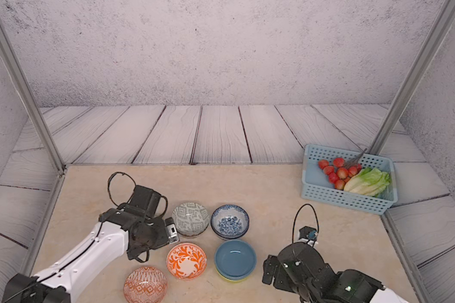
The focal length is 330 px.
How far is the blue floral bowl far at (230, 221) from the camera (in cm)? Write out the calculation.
Endpoints: (211, 221), (250, 221)
Physical size ~ 12.2 cm
Size in the image = 250 - 211 = 39 px
Depth = focal length * physical size / size in the image = 330 * 12.2 / 39 = 103.2 cm
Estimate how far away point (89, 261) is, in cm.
52.3
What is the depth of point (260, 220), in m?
1.090
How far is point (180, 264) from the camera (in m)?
0.955
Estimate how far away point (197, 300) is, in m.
0.900
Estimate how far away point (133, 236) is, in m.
0.636
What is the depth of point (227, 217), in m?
1.042
